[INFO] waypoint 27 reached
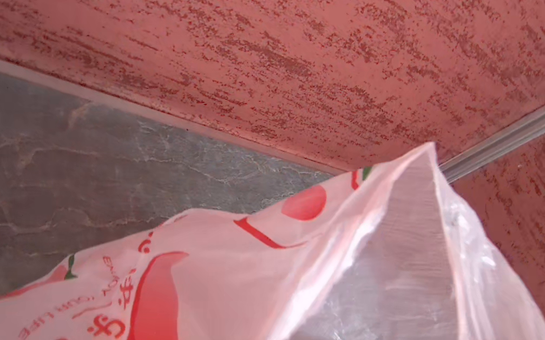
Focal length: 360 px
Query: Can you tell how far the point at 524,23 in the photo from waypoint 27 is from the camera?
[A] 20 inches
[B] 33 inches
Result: A
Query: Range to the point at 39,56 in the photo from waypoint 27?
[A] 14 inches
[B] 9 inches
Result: A
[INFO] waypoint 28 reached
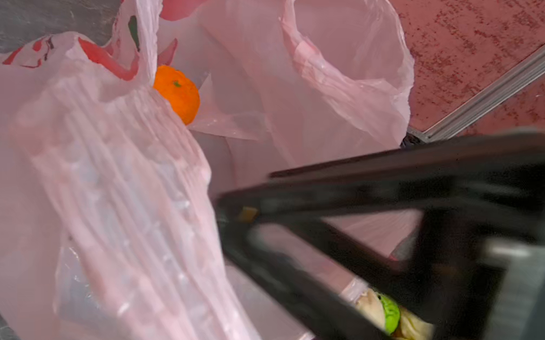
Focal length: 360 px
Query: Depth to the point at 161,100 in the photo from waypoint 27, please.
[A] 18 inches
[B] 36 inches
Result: A
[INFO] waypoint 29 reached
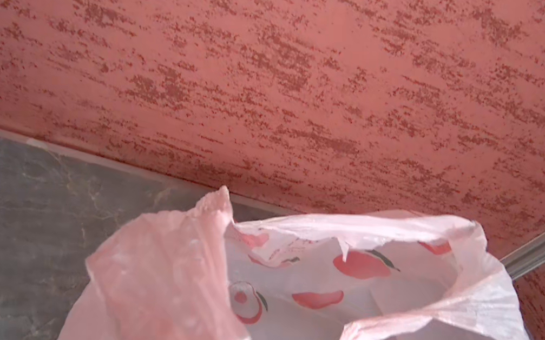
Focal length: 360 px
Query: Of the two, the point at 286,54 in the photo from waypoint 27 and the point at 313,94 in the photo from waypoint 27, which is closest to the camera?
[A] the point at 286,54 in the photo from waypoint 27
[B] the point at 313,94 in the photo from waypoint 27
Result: A
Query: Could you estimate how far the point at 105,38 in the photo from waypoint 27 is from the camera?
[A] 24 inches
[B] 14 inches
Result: B
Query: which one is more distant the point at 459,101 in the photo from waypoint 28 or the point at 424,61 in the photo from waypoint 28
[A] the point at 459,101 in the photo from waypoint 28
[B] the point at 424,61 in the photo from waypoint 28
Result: A
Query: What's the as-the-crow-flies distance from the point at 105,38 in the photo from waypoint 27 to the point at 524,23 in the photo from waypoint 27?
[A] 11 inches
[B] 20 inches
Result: B
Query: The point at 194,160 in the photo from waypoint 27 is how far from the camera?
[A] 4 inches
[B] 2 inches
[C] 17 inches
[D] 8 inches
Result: C
